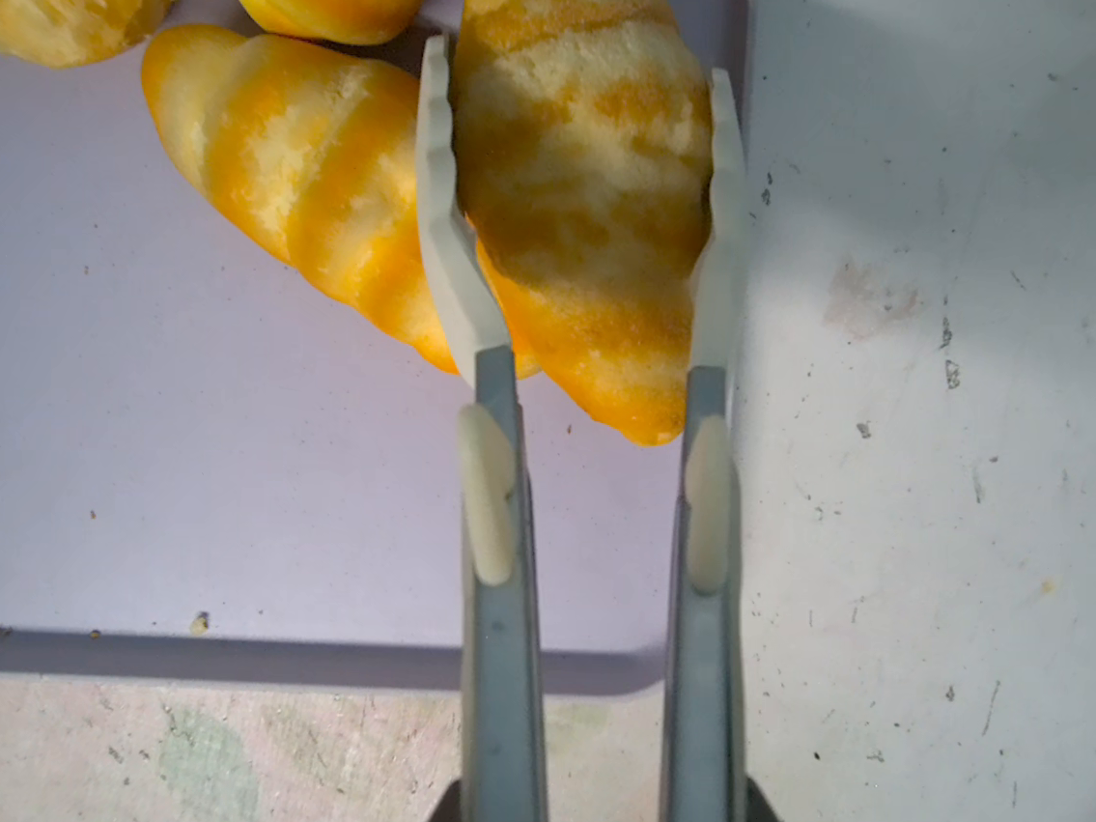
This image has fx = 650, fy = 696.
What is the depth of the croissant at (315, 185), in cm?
16.4
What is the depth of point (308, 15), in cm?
15.8
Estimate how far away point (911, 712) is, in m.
0.224
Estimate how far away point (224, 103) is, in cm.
16.6
